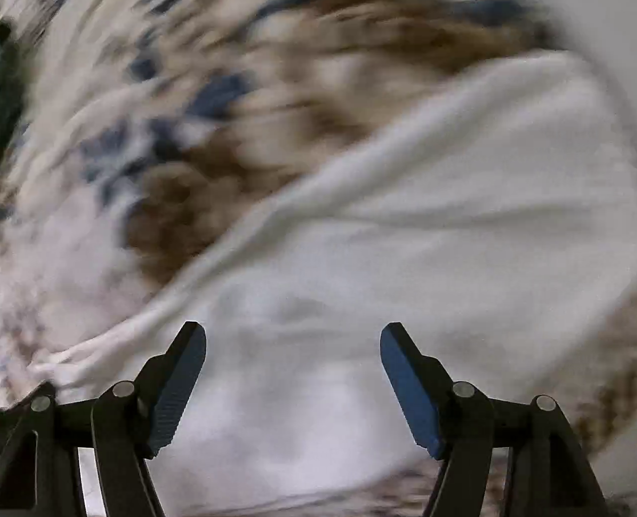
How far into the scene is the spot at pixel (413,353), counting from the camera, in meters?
About 0.10 meters.
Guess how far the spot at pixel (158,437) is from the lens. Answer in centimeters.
It's 6 centimeters away.
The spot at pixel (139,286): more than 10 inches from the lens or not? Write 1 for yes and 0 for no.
0
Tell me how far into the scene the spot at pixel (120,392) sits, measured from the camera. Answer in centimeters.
7 centimeters or so.
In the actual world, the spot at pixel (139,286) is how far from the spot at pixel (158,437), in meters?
Roughly 0.17 meters in a straight line.
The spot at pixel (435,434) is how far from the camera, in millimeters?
The depth is 65 millimeters.
